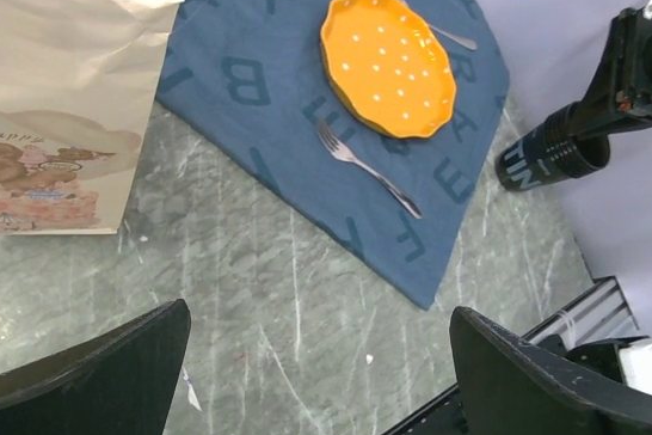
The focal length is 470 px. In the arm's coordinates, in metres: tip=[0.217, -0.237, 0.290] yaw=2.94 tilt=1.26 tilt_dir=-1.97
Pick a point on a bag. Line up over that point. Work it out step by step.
Bag: at (60, 56)
Where the gripper would land: (153, 372)
Offset right in the image ≈ -0.086 m
Offset up in the image ≈ 0.088 m
Image right, in the arm's axes = (cos(yaw), sin(yaw)) = (cos(2.94), sin(2.94)) = (-0.980, 0.200)
Image up, in the arm's axes = (-sin(yaw), cos(yaw)) = (-0.200, -0.980)
Move = offset right × image right + offset up × image up = -0.086 × (-0.980, 0.200) + 0.088 × (-0.200, -0.980) = (0.067, -0.103) m
New position = tip + move = (0.217, -0.237) + (0.067, -0.103) = (0.284, -0.340) m
Distance to move = √(0.067² + (-0.103)²) = 0.123 m
Lined up to begin with (within 0.02 m)? 0.123 ≥ 0.02, so no
